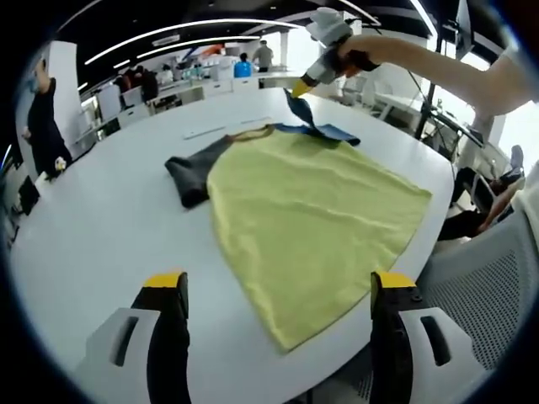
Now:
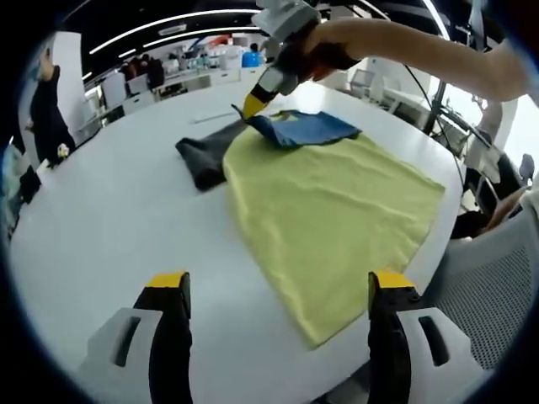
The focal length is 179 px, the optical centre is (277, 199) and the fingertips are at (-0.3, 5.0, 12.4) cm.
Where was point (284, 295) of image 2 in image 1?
[258, 306]
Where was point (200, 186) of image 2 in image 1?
[186, 204]
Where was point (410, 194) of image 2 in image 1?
[393, 204]
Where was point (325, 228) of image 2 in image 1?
[300, 242]
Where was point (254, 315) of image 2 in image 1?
[231, 323]
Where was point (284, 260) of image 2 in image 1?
[259, 274]
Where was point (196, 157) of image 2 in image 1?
[182, 176]
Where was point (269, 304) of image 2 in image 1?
[244, 313]
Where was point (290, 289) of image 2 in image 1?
[264, 301]
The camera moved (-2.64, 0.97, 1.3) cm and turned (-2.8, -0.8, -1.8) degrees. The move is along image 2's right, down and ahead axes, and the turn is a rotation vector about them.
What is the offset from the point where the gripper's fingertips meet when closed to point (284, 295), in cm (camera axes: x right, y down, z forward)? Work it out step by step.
Same point in image 1: (258, 306)
Lens distortion: too large to triangulate
Depth ≈ 14.9 cm
Right of the camera ≈ 0.6 cm
Down from the camera ≈ 8.9 cm
Offset = (right, down, depth) - fingertips = (0.6, 8.9, 14.9) - (-0.3, 5.0, 12.4) = (0.9, 3.9, 2.5) cm
Between the fingers? no
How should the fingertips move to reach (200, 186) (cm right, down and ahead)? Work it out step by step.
Same point in image 1: (186, 204)
Lens distortion: too large to triangulate
Depth ≈ 24.7 cm
Right of the camera ≈ -11.4 cm
Down from the camera ≈ -2.0 cm
Offset = (right, down, depth) - fingertips = (-11.4, -2.0, 24.7) - (-0.3, 5.0, 12.4) = (-11.1, -7.0, 12.3) cm
Between the fingers? no
